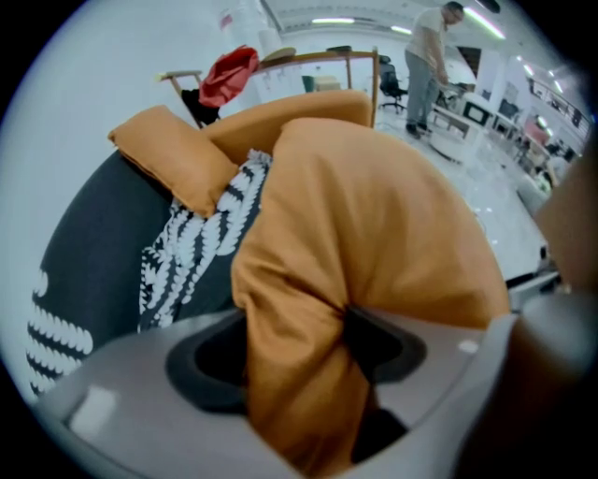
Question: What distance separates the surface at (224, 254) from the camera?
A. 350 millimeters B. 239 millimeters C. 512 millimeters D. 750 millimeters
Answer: B.

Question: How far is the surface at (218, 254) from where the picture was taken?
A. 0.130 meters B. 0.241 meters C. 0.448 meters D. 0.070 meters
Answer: B.

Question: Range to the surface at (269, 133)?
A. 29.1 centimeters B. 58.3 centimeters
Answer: A.

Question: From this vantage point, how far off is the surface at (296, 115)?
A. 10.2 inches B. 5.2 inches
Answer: A.

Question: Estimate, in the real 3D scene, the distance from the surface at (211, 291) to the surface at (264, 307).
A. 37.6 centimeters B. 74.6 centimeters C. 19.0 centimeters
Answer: C.

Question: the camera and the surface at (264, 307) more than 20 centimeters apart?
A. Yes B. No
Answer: B.

